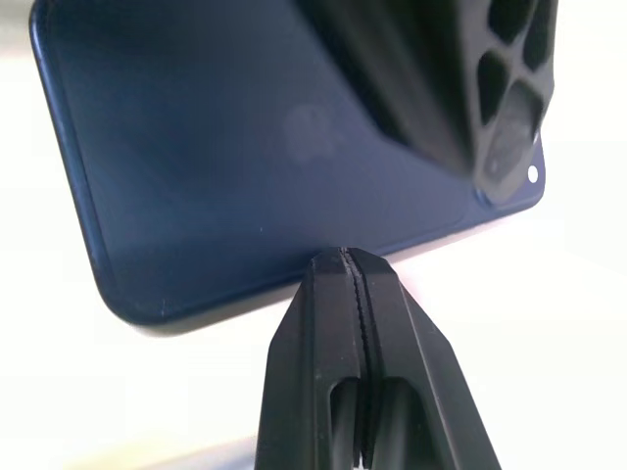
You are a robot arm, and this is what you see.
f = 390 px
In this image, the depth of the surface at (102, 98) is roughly eighty-five millimetres.
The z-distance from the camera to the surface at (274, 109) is ninety-seven millimetres.
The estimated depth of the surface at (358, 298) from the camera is seventy-two millimetres.
